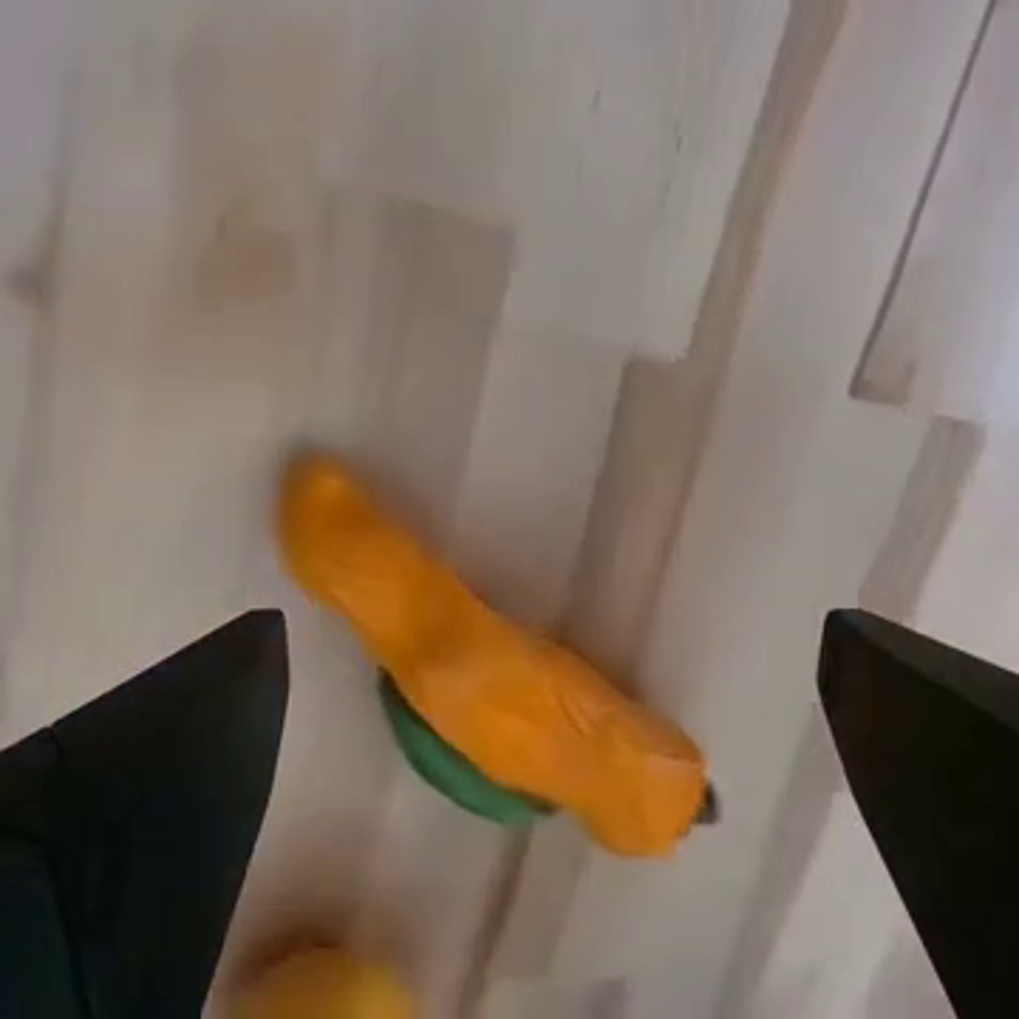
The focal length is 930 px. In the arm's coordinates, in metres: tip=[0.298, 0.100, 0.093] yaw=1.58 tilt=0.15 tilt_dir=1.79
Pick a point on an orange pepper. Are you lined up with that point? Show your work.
Orange pepper: pixel (505, 692)
Spot straight below the gripper: (474, 440)
Offset right in the image: about 0.003 m
Offset up in the image: about -0.046 m
Image right, in the arm's axes = (cos(yaw), sin(yaw)) = (cos(1.58), sin(1.58)) = (-0.009, 1.000)
Image up, in the arm's axes = (-sin(yaw), cos(yaw)) = (-1.000, -0.009)
Move = offset right * image right + offset up * image up = 0.003 * (-0.009, 1.000) + (-0.046) * (-1.000, -0.009) = (0.046, 0.003) m
Target = tip + move = (0.298, 0.100) + (0.046, 0.003) = (0.344, 0.103) m
Length of the move = sqrt(0.046^2 + 0.003^2) = 0.046 m
Lined up (within 0.02 m)? 0.046 >= 0.02, so no
